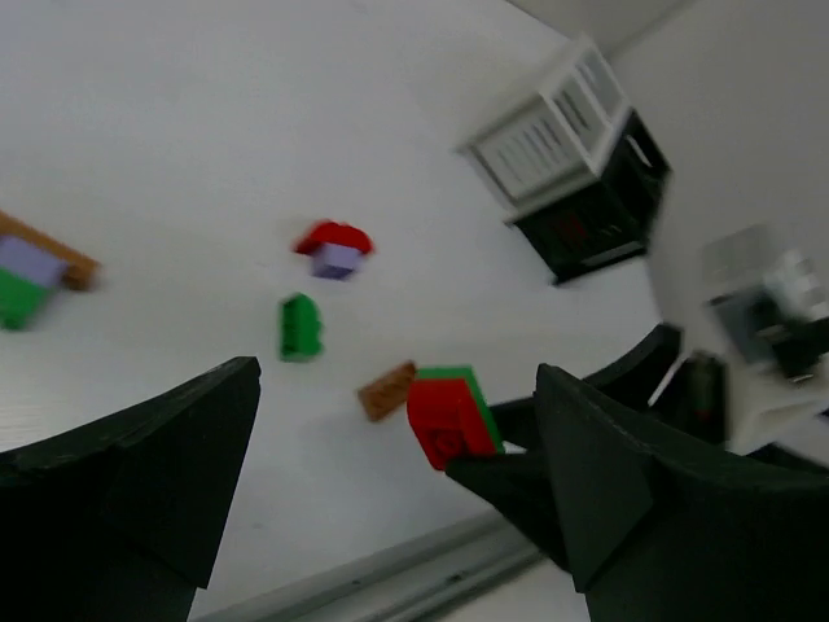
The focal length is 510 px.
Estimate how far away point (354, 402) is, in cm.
43.1
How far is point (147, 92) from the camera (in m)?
0.382
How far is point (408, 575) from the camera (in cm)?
42.9
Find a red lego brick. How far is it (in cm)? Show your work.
Position in the image: (447, 424)
Edges: (426, 379), (463, 455)
Apparent size = sqrt((463 - 426)^2 + (455 - 379)^2) = 85 px
Physical size ≈ 4.3 cm
Depth = focal length * physical size / apparent size = 510 * 4.3 / 85 = 25.8 cm
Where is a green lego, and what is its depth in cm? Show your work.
Position in the image: (301, 327)
Edges: (301, 294), (301, 360)
Apparent size = 360 - 294 = 66 px
Physical size ≈ 5.0 cm
Depth = focal length * physical size / apparent size = 510 * 5.0 / 66 = 38.6 cm
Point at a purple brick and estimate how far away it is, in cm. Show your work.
Position in the image: (23, 259)
Edges: (21, 276), (37, 246)
Apparent size = sqrt((37 - 21)^2 + (276 - 246)^2) = 34 px
Physical size ≈ 1.9 cm
Depth = focal length * physical size / apparent size = 510 * 1.9 / 34 = 28.5 cm
